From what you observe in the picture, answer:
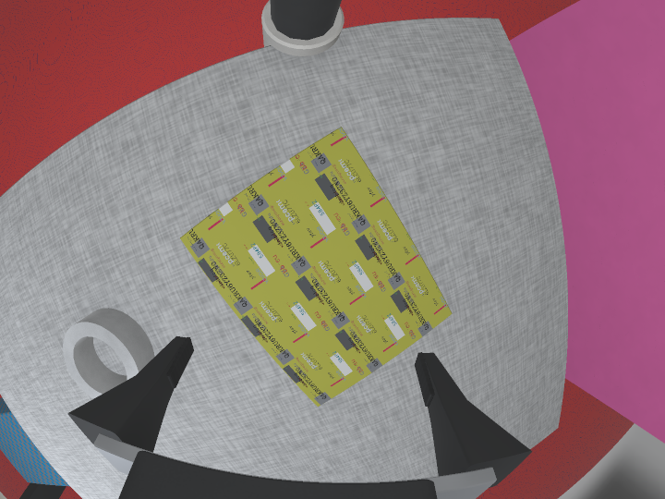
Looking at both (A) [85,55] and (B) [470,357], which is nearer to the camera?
(B) [470,357]

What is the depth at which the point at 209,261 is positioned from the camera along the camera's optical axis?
0.744 feet

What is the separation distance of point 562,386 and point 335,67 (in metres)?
0.673

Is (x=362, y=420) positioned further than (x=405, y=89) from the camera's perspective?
Yes

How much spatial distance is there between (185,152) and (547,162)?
0.473 meters

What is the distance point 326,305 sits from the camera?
0.248m

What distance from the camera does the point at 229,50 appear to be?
1.038m

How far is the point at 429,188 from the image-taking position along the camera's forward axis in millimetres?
327

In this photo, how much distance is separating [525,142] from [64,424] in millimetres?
823

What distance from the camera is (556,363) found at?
418 millimetres

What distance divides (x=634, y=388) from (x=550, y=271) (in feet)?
1.302

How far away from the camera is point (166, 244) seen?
289mm

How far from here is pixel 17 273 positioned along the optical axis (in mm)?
252

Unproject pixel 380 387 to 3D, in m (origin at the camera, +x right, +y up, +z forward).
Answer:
(0.061, -0.176, 0.356)

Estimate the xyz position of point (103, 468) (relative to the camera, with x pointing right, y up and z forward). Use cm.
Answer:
(-38.9, -37.4, 31.1)

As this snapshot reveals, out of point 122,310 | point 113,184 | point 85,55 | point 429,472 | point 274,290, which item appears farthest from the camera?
point 85,55

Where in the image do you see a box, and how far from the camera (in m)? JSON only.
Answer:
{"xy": [320, 268], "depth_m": 0.242}

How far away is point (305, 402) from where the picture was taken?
342mm
